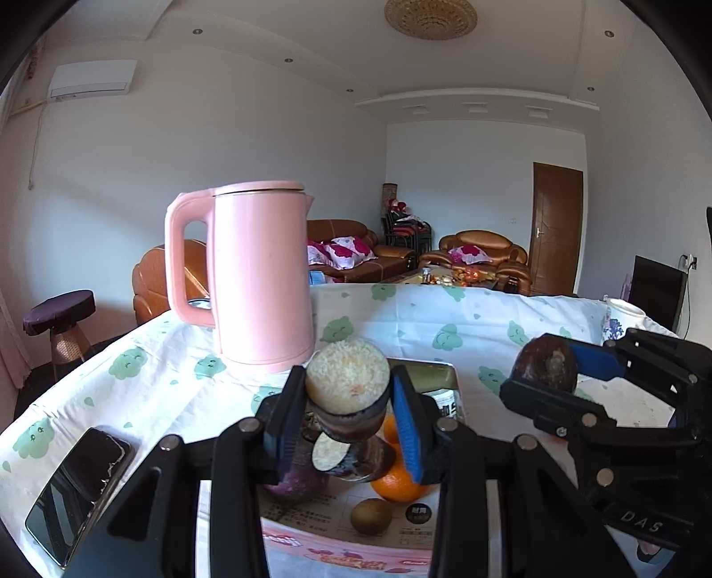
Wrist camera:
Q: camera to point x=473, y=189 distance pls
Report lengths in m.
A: 3.78 m
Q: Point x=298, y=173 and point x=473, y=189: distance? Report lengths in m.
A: 2.74 m
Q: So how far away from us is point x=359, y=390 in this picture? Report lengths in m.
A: 0.11 m
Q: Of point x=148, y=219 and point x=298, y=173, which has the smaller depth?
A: point x=148, y=219
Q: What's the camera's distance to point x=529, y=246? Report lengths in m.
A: 3.51 m
